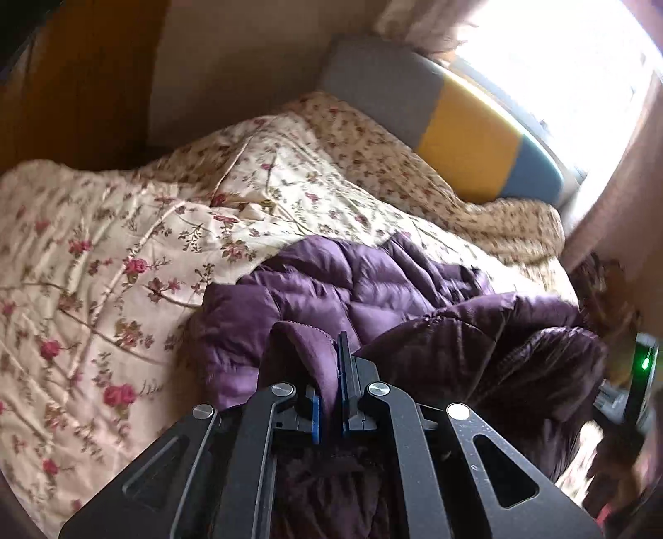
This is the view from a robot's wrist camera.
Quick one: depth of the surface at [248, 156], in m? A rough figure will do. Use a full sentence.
Measured from the camera, the surface at [248, 156] is 0.40 meters away.
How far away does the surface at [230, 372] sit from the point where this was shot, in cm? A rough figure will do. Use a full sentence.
In camera coordinates, the surface at [230, 372] has a depth of 14 centimeters.
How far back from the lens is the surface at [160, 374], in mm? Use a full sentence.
From the viewpoint of this photo, the surface at [160, 374] is 143 millimeters away.
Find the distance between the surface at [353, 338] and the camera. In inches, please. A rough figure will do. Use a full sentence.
The z-distance from the camera to the surface at [353, 338] is 7 inches.
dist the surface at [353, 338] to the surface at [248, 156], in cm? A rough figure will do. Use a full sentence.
The surface at [353, 338] and the surface at [248, 156] are 38 centimeters apart.
